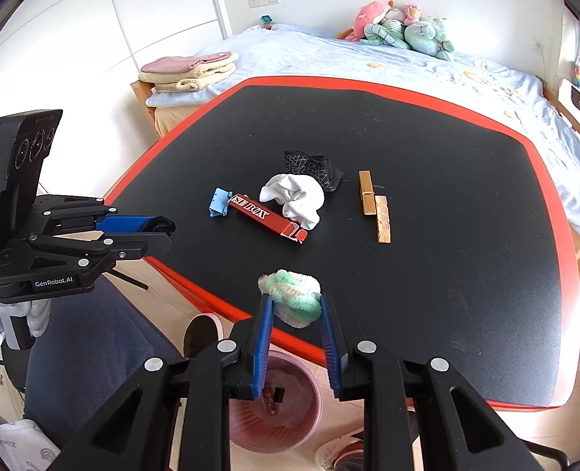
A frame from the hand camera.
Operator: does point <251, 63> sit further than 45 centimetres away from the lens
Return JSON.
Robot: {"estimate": true}
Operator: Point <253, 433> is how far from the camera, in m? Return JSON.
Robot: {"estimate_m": 0.379}
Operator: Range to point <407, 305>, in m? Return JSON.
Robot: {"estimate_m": 0.177}
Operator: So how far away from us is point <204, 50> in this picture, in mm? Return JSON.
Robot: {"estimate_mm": 866}
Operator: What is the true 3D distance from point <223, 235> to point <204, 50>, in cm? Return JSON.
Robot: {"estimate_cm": 114.6}
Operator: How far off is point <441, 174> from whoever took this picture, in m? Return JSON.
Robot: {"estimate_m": 0.256}
